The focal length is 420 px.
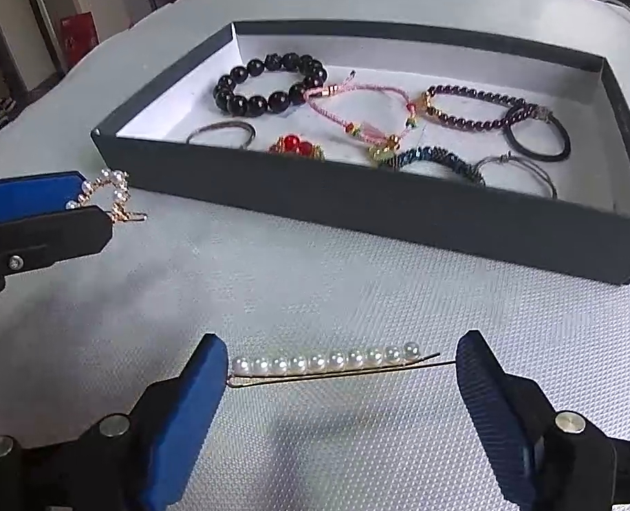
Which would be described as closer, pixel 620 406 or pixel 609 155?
pixel 620 406

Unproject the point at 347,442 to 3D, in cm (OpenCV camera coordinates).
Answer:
(1.1, 6.5, 13.6)

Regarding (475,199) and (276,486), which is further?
(475,199)

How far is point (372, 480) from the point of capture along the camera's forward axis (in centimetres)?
12.6

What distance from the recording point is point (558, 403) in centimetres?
13.0

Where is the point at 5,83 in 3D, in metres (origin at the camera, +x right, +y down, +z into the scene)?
(-2.509, -1.331, 2.514)

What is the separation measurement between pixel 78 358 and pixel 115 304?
33 millimetres

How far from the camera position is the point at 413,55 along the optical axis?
10.97 inches

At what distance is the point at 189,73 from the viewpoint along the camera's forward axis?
0.285 m

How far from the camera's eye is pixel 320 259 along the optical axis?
0.625 ft

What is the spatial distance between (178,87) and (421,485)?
28.6cm

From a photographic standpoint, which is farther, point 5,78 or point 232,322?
point 5,78

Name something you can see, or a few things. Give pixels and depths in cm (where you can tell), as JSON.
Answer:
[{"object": "straight pearl hairpin", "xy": [337, 365], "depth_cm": 15.5}, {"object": "round clip", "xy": [110, 192]}, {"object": "tray", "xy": [378, 213], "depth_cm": 18.1}]

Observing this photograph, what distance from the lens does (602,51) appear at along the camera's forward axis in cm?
30.9

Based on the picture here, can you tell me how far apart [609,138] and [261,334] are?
22.3cm

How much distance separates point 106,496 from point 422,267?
153 millimetres

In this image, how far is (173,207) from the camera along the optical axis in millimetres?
229

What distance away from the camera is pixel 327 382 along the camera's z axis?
152mm
